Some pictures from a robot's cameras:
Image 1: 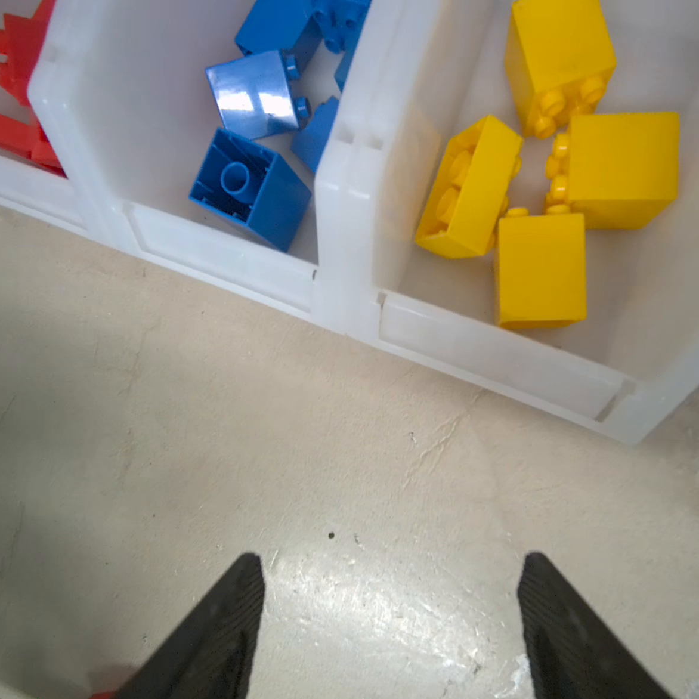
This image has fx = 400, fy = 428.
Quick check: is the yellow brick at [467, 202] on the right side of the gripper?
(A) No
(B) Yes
(B) Yes
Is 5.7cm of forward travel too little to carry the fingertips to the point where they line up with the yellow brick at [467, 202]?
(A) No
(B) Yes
(B) Yes
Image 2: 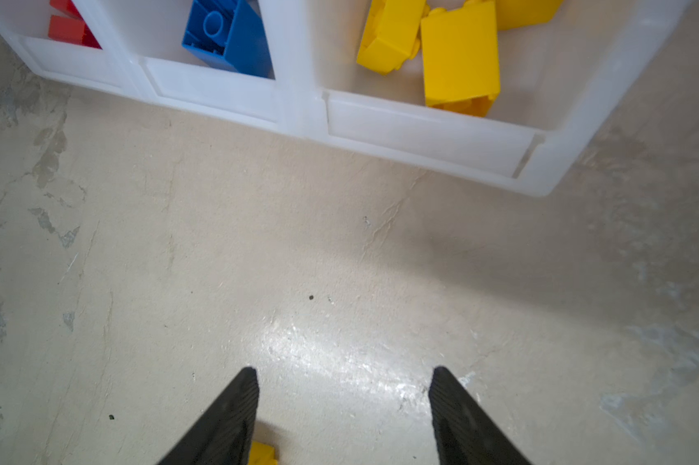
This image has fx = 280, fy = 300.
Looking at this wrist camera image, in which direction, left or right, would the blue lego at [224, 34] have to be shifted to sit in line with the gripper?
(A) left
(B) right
(B) right
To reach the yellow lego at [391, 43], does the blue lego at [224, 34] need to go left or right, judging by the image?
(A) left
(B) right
(B) right
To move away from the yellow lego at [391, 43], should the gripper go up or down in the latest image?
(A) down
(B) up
(A) down
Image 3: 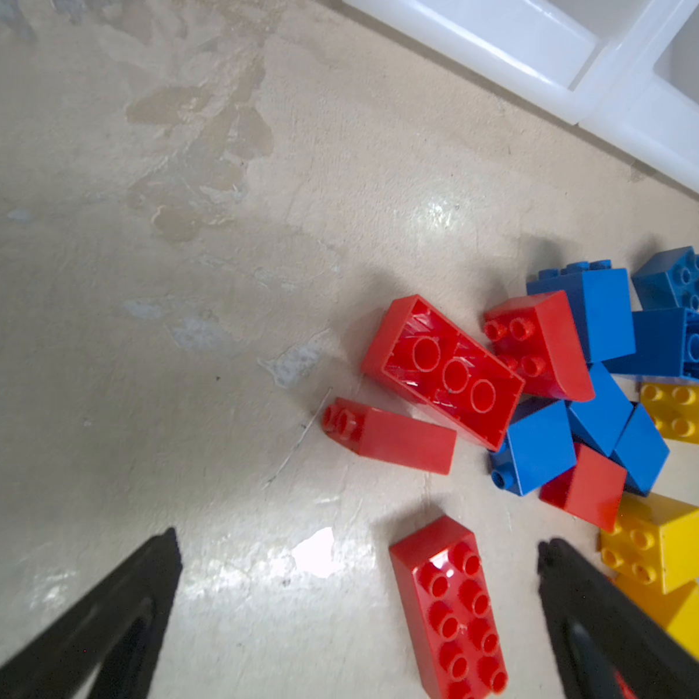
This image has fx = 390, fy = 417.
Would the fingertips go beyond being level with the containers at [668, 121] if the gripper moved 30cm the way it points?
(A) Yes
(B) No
(A) Yes
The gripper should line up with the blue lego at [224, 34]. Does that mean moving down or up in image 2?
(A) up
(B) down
(A) up
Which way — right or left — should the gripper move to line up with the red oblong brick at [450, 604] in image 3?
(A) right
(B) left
(A) right
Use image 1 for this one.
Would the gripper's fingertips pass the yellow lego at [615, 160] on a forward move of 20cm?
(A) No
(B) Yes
(B) Yes
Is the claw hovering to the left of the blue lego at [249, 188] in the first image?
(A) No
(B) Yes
(A) No
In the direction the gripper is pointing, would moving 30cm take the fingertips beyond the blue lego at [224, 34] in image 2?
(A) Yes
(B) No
(A) Yes
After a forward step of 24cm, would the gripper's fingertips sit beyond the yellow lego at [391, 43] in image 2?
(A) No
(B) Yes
(B) Yes
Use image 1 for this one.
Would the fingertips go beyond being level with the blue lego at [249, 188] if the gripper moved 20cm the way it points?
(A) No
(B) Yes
(B) Yes
